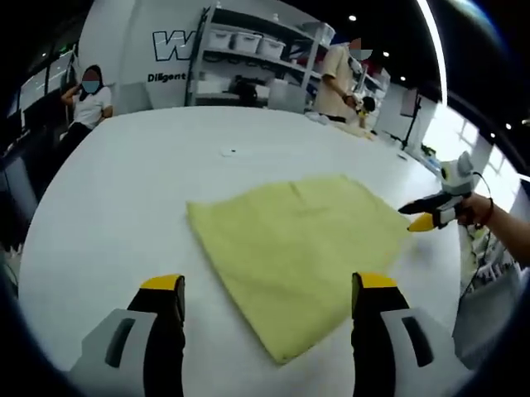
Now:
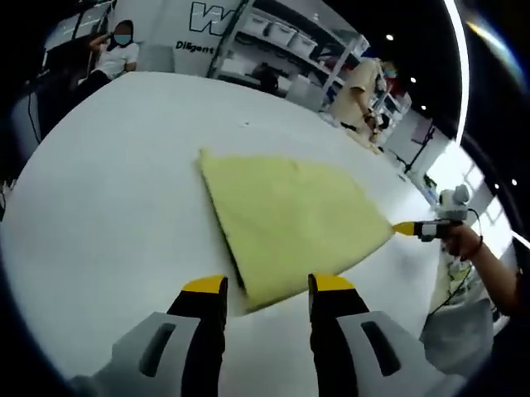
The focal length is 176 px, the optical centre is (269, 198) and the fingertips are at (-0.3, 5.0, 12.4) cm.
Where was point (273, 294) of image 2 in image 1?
[298, 347]
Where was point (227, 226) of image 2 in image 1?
[238, 296]
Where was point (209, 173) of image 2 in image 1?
[203, 231]
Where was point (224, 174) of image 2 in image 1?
[220, 227]
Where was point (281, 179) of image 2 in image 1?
[281, 209]
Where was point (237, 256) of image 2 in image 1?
[256, 327]
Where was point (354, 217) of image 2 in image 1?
[366, 226]
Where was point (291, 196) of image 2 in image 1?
[296, 228]
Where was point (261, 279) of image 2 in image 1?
[282, 336]
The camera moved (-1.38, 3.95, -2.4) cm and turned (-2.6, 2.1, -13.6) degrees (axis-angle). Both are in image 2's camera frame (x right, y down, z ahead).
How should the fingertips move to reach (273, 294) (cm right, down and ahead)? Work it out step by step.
Same point in image 1: (298, 347)
Lens distortion: too large to triangulate
Depth by eye ≈ 14.1 cm
Right of the camera ≈ 0.4 cm
Down from the camera ≈ 8.6 cm
From the fingertips = (right, down, depth) - fingertips = (0.4, 8.6, 14.1) - (-0.3, 5.0, 12.4) = (0.7, 3.6, 1.7) cm
Between the fingers? no
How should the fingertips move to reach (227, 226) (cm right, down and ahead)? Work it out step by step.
Same point in image 1: (238, 296)
Lens distortion: too large to triangulate
Depth by eye ≈ 17.0 cm
Right of the camera ≈ -4.2 cm
Down from the camera ≈ 2.8 cm
From the fingertips = (right, down, depth) - fingertips = (-4.2, 2.8, 17.0) - (-0.3, 5.0, 12.4) = (-3.9, -2.2, 4.6) cm
Between the fingers? no
